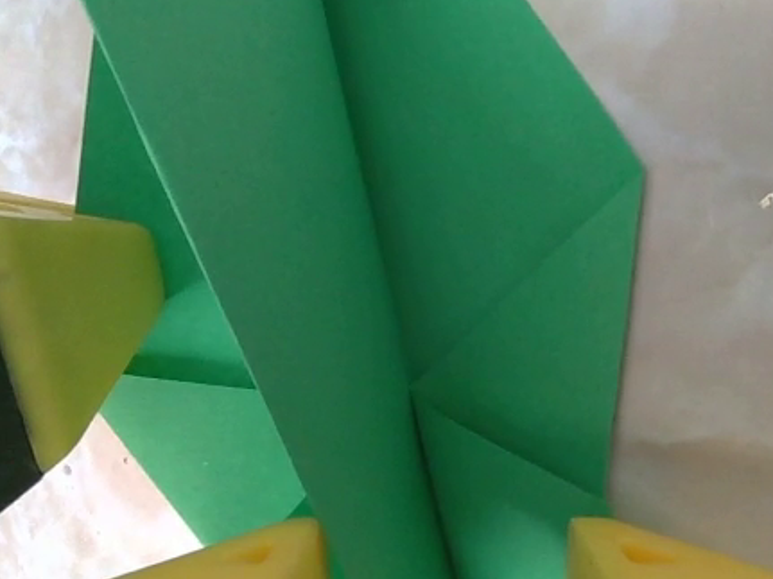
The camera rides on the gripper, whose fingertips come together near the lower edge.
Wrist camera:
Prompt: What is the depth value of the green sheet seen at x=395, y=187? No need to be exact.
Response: ~11 cm.

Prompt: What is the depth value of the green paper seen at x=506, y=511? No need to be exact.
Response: ~11 cm.

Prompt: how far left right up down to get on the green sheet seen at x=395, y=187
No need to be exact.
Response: 1 cm left; 4 cm up.

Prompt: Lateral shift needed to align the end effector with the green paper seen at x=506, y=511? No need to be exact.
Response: 1 cm right.

